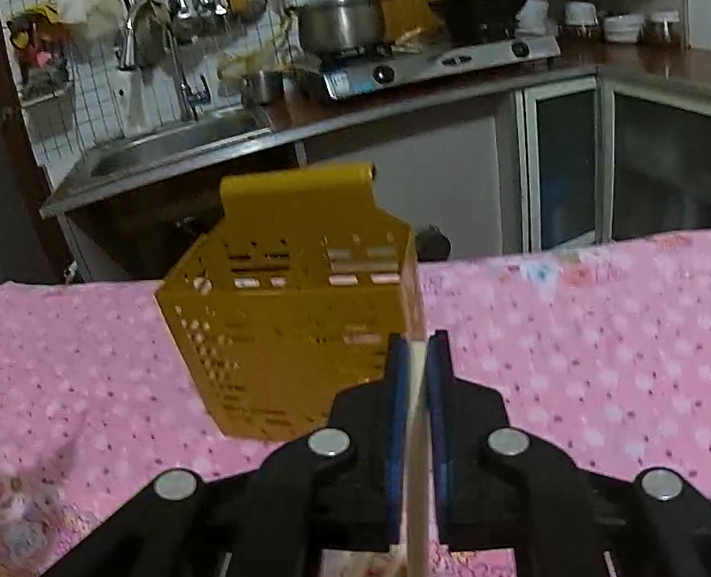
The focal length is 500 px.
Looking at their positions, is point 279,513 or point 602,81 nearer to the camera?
point 279,513

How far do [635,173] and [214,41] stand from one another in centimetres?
137.1

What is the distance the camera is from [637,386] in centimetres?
31.2

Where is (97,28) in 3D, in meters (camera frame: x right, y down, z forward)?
(-0.783, -0.714, 1.165)

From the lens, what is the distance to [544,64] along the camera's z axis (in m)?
1.241

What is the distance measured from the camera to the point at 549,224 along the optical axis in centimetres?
146.5

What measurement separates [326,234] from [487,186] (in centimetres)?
115.5

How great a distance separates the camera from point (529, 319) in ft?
1.315

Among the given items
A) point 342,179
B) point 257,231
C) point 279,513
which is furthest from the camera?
point 257,231

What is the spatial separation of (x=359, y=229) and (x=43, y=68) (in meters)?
1.403

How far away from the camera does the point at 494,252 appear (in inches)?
59.60

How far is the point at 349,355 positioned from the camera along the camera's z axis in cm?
28.2

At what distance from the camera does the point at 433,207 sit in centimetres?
134.3

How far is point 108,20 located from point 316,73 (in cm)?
67.7

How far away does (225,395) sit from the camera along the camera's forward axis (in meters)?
0.329

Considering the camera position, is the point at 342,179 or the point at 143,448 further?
the point at 143,448

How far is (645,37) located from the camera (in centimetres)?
144.3

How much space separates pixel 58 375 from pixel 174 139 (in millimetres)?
934

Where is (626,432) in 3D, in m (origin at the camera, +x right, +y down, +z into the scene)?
(0.174, 0.102, 0.284)

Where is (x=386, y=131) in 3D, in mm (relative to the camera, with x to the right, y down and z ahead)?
(73, -383, 1178)

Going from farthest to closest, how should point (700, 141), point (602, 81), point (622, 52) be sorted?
point (622, 52) → point (602, 81) → point (700, 141)

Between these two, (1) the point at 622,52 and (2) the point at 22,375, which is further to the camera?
(1) the point at 622,52

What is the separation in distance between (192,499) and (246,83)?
152.8 centimetres
